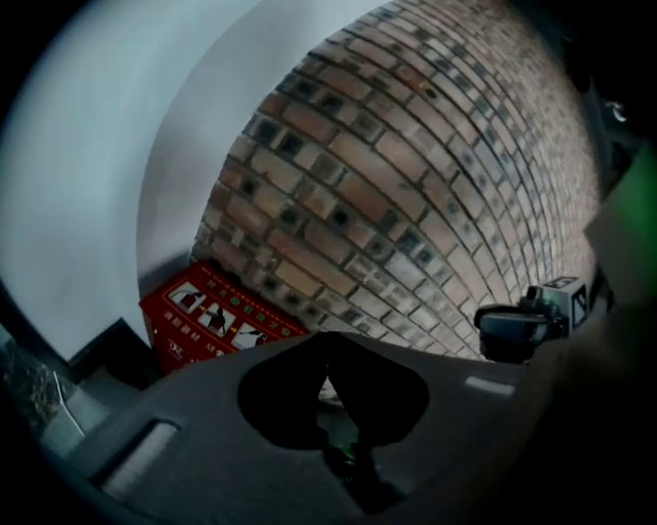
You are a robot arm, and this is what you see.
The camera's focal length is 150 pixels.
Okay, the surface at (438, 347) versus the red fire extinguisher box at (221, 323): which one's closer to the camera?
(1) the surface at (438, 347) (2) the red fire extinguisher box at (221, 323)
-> 2
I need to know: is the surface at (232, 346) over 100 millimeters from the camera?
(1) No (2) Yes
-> 2
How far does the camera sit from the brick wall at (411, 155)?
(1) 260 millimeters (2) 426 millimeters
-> 1
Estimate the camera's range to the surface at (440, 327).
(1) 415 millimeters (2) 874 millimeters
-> 1
